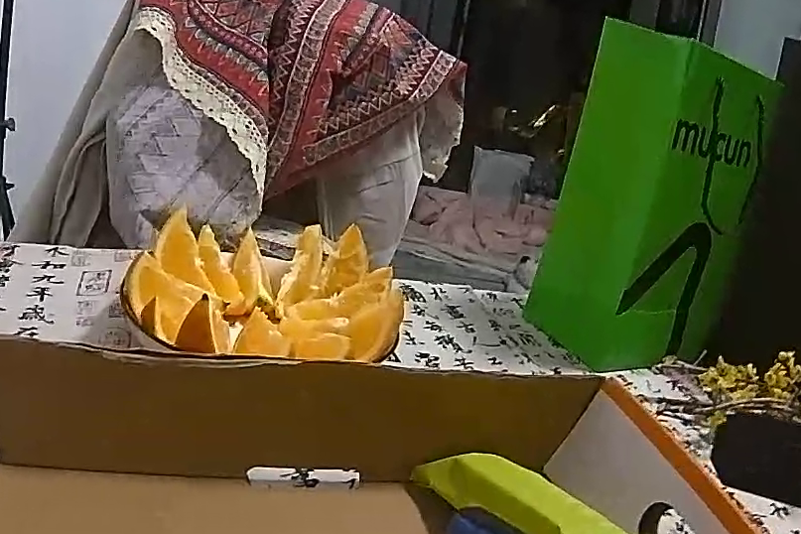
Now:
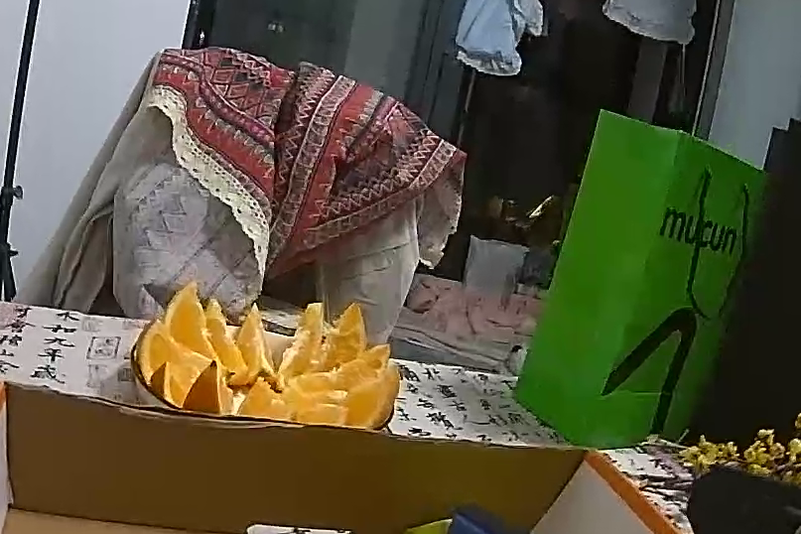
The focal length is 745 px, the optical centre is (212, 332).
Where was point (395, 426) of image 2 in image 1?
[401, 352]
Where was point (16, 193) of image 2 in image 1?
[8, 125]
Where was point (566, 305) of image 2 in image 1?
[576, 222]
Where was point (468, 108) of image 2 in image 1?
[467, 18]
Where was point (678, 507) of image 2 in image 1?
[697, 432]
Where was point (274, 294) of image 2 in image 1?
[274, 213]
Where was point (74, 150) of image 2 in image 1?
[65, 78]
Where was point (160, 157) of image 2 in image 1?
[150, 80]
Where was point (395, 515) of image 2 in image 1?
[403, 452]
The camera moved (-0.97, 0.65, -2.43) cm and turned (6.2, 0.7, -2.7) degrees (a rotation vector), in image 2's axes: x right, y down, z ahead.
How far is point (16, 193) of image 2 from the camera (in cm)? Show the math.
Match in image 1: (8, 125)
Lens distortion: too large to triangulate
Estimated depth: about 167.8 cm
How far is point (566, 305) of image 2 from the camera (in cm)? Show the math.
Match in image 1: (576, 222)
Lens distortion: too large to triangulate
Estimated depth: about 58.6 cm
